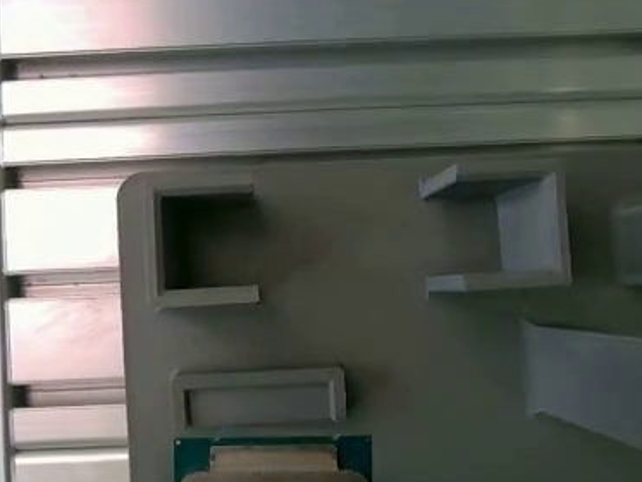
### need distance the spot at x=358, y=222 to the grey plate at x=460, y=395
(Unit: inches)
2.8 in

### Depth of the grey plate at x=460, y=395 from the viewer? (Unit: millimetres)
247 mm

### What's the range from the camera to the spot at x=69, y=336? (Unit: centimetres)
23.8 cm

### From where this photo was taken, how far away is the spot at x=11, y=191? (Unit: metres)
0.238 m

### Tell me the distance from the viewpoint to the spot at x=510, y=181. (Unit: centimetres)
22.1 cm

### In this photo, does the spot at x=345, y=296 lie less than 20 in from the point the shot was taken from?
yes

